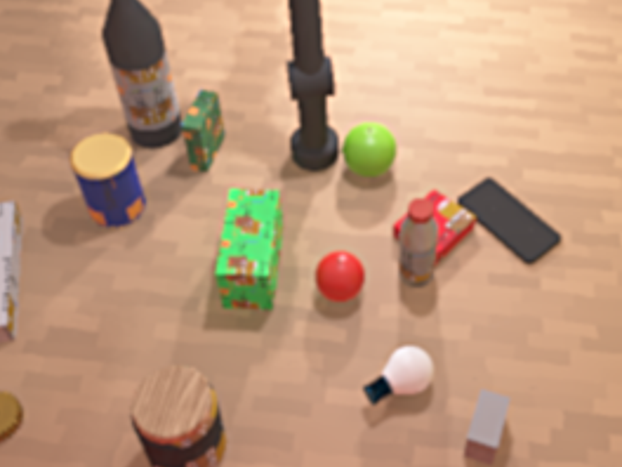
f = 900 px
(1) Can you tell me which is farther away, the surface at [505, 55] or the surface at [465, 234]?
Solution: the surface at [505, 55]
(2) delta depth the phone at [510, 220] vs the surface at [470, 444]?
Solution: 0.208 metres
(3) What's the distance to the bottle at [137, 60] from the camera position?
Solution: 1.158 metres
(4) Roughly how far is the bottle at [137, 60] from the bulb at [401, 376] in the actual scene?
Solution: 0.519 metres
